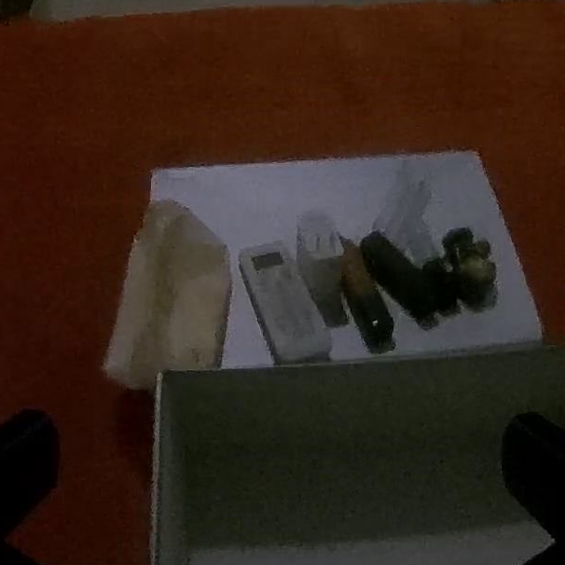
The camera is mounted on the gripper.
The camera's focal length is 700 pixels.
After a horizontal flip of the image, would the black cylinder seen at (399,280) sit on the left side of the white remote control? yes
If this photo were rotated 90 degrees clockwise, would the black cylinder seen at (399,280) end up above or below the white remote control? below
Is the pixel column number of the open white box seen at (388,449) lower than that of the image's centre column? no
